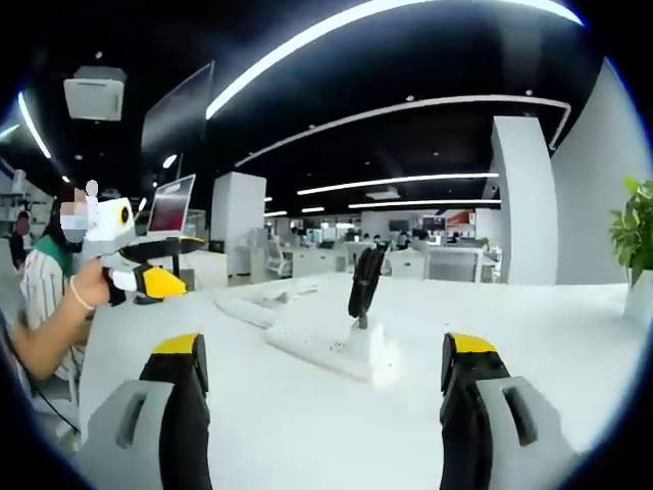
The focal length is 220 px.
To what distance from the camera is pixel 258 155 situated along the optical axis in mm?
3934

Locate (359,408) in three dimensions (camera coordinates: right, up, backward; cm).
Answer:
(3.8, -18.3, -18.6)

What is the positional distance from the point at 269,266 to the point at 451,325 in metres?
3.253

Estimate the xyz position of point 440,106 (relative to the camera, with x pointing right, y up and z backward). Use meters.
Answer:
(1.536, 1.829, -2.144)

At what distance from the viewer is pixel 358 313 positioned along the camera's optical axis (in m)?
0.243

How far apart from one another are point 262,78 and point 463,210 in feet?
15.668

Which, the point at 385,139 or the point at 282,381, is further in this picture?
the point at 385,139

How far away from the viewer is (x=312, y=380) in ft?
0.803

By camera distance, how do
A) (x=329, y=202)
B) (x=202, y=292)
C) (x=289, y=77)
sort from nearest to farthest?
(x=202, y=292) < (x=289, y=77) < (x=329, y=202)

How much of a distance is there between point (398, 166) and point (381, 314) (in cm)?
427.2

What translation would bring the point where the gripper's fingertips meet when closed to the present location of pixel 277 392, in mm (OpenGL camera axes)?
(-69, -124, -84)

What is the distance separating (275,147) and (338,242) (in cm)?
228.7

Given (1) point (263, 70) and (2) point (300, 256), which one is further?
(2) point (300, 256)

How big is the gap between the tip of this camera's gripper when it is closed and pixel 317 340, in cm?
20.9

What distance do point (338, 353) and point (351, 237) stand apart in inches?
170.37

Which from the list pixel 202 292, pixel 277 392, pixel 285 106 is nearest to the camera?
pixel 277 392

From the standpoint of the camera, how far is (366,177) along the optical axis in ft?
15.362

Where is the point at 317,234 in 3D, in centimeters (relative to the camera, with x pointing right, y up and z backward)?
(-15.4, 21.3, -471.6)

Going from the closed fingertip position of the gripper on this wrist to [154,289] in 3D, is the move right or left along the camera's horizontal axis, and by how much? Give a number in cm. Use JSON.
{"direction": "left", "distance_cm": 18.6}

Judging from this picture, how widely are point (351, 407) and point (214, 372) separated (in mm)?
188

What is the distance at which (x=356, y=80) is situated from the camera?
196.6 centimetres

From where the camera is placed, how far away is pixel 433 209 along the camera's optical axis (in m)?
4.543

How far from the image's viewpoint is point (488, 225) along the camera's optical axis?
392.6 cm

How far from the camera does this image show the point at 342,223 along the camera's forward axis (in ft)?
15.948

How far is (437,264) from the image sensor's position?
57.33 inches

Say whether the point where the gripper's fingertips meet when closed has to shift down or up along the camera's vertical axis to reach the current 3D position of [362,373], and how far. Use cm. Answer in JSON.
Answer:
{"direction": "down", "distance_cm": 11.0}
